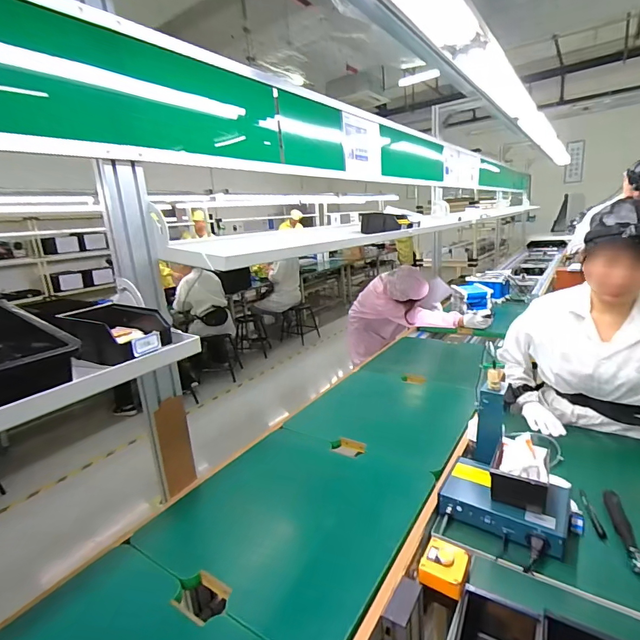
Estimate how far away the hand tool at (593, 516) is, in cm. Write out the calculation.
Edge pixels: (579, 492), (605, 541)
Real size across the line of sight ≈ 11.7 cm
Size in the image = √((605 - 579)² + (541 - 492)²) = 55 px
Focal length ≈ 390 px
Depth = focal length · real size / size in the image = 390 · 11.7 / 55 = 83.0 cm
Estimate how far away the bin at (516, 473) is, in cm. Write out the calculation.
Edge pixels: (526, 433), (527, 511)
Real size across the line of sight ≈ 16.2 cm
Size in the image = √((527 - 526)² + (511 - 433)²) = 78 px
Depth = focal length · real size / size in the image = 390 · 16.2 / 78 = 81.0 cm
